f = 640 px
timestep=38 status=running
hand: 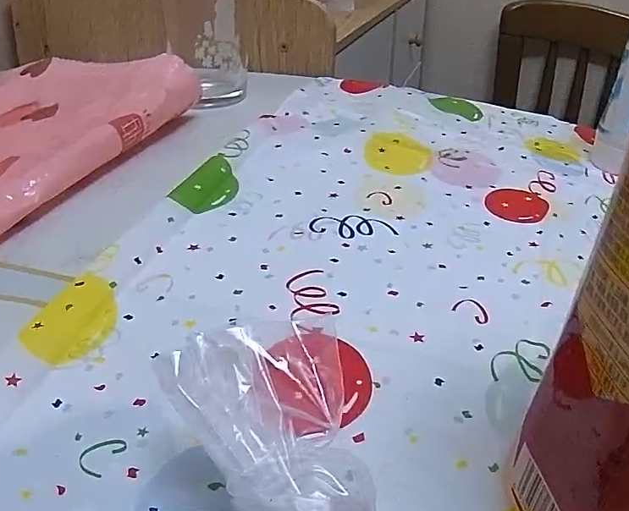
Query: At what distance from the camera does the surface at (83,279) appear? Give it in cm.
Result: About 25.7 centimetres.
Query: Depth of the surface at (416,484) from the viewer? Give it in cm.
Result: About 17.4 centimetres.
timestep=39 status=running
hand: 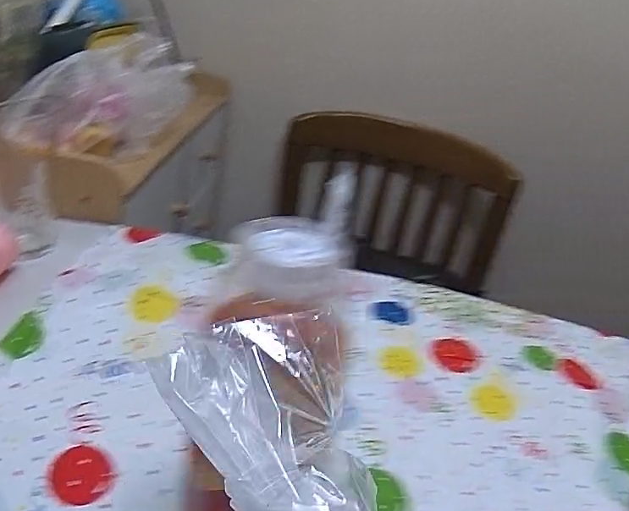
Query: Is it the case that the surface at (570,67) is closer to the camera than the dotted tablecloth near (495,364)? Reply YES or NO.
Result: NO.
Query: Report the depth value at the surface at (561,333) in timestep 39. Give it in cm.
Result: About 59.4 centimetres.
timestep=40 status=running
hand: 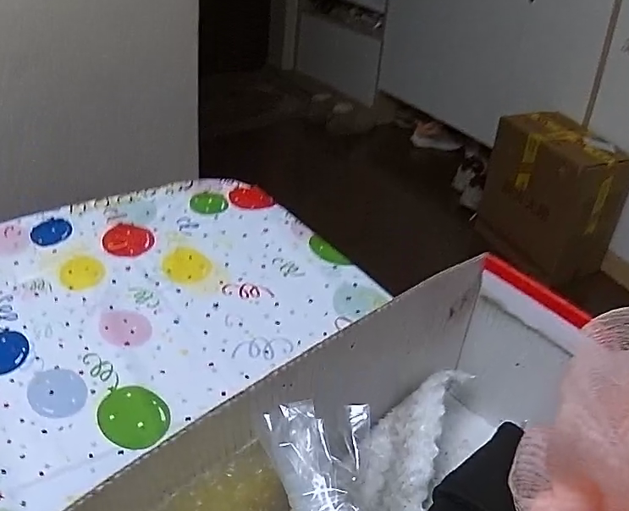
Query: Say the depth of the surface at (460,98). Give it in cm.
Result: About 221.1 centimetres.
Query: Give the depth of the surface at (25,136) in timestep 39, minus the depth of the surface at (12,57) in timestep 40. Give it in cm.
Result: -37.2 centimetres.
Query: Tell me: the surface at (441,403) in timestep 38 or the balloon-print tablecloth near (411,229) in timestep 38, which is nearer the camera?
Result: The surface at (441,403) in timestep 38.
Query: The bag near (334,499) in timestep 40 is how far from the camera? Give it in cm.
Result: About 22.2 centimetres.
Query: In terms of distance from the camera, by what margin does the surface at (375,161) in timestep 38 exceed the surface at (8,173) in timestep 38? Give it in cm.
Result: About 4.7 centimetres.
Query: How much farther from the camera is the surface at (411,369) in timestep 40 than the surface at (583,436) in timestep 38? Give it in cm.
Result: 19.7 centimetres.
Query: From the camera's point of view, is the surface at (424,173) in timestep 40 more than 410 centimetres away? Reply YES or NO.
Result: NO.
